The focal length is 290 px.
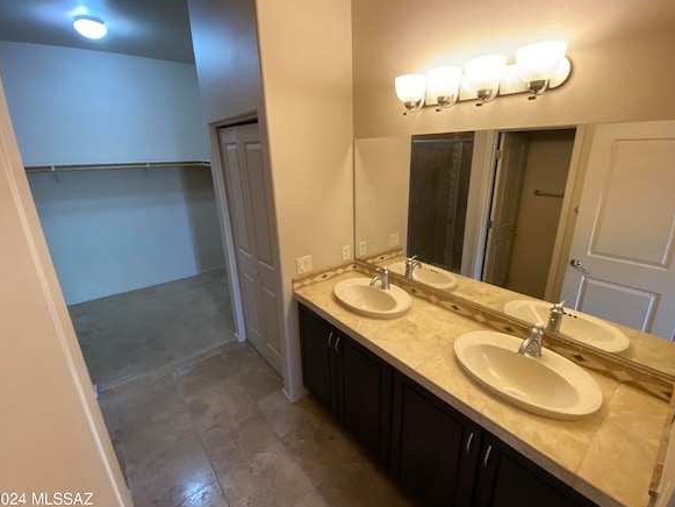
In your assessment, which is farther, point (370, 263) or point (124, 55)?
point (124, 55)

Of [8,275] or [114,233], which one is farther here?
[114,233]

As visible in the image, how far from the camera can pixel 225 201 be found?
2589 mm

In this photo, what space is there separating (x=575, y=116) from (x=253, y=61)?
1611mm

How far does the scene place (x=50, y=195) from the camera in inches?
137

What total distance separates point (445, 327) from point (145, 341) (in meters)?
2.95

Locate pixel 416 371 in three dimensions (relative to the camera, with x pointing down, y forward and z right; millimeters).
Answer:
(509, 1276, 348)

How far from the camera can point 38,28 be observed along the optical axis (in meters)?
2.68

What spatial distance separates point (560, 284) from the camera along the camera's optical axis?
4.37 ft

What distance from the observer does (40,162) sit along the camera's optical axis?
3285 mm

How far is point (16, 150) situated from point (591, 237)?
1.95m

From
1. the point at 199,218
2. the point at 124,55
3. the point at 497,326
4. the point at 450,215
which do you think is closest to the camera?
the point at 497,326

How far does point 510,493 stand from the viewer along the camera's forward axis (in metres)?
1.05

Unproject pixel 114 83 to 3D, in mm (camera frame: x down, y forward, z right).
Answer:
(-1963, 3462, -2546)

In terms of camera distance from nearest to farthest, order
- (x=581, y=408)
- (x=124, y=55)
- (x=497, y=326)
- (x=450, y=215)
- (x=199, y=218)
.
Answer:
(x=581, y=408)
(x=497, y=326)
(x=450, y=215)
(x=124, y=55)
(x=199, y=218)

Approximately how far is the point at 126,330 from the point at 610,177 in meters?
4.10

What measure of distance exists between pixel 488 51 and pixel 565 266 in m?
1.07

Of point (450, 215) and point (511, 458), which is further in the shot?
point (450, 215)

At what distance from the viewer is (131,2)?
2.24 metres

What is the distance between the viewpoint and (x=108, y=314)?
3591 millimetres

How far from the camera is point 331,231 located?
7.02 feet

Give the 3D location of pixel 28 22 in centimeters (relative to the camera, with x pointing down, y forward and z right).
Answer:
(-194, 255, -258)

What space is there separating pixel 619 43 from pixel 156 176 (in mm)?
4622
